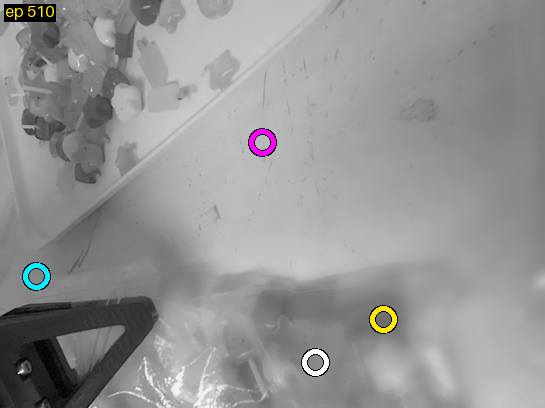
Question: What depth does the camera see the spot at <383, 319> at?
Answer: 17.9 cm

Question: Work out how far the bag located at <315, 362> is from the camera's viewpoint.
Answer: 19.1 cm

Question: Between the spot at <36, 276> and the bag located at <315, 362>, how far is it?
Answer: 34.0 cm

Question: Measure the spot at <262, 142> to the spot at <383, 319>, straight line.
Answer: 10.5 cm

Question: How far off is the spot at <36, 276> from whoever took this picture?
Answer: 40.4 cm

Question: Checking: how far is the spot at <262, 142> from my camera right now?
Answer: 22.0 cm

